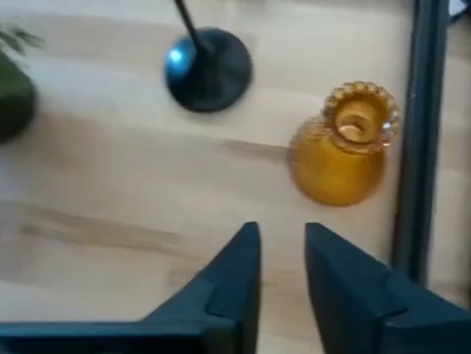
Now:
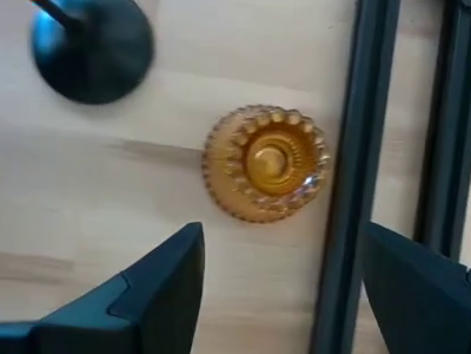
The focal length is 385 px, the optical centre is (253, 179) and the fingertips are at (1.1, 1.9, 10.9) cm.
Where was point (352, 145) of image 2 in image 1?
[415, 142]
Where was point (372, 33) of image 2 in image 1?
[426, 54]
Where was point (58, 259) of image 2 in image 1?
[169, 232]
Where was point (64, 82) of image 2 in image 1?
[186, 97]
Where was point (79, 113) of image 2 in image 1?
[196, 121]
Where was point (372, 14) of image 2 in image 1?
[425, 40]
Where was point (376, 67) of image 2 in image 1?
[430, 80]
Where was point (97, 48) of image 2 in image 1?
[212, 72]
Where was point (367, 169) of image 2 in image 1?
[429, 160]
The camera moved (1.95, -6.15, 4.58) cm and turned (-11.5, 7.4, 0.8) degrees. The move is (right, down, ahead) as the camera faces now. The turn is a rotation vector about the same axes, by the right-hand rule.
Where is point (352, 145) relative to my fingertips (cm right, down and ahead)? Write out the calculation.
In image 1: (415, 142)
Lens distortion: small
With the camera's turn undone = (415, 142) rotated by (11.5, -7.4, -0.8) degrees = (363, 63)
Shift in y = 63 - 145 = -82 px
Pixels from centre = 63 - 179 = -116 px
Depth = (focal length × move down - pixels from centre × move ahead) / shift = (385 × (-6.15) - (-116) × 4.58) / (-82) = (-2367.75 - (-531.28)) / (-82) = -1836.47 / (-82) = 22.4 cm
Right of the camera = (x - centre x) × depth / focal length = (352 - 253) × 22.4 / 385 = 5.8 cm
Down from the camera = (y - centre y) × depth / focal length = (145 - 179) × 22.4 / 385 = -2.0 cm
Offset = (right, down, depth) - fingertips = (5.8, -2.0, 22.4) - (1.1, 1.9, 10.9) = (4.7, -3.9, 11.5) cm
Would the fingertips close on that exact spot? no
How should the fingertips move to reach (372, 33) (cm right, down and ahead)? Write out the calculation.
In image 1: (426, 54)
Lens distortion: small
With the camera's turn undone = (426, 54) rotated by (11.5, -7.4, -0.8) degrees = (379, -32)
Shift in y = -32 - 33 = -65 px
Pixels from centre = -32 - 179 = -211 px
Depth = (focal length × move down - pixels from centre × move ahead) / shift = (385 × (-6.15) - (-211) × 4.58) / (-65) = (-2367.75 - (-966.38)) / (-65) = -1401.37 / (-65) = 21.6 cm
Right of the camera = (x - centre x) × depth / focal length = (372 - 253) × 21.6 / 385 = 6.7 cm
Down from the camera = (y - centre y) × depth / focal length = (33 - 179) × 21.6 / 385 = -8.2 cm
Offset = (right, down, depth) - fingertips = (6.7, -8.2, 21.6) - (1.1, 1.9, 10.9) = (5.6, -10.1, 10.7) cm
Would the fingertips close on that exact spot? no
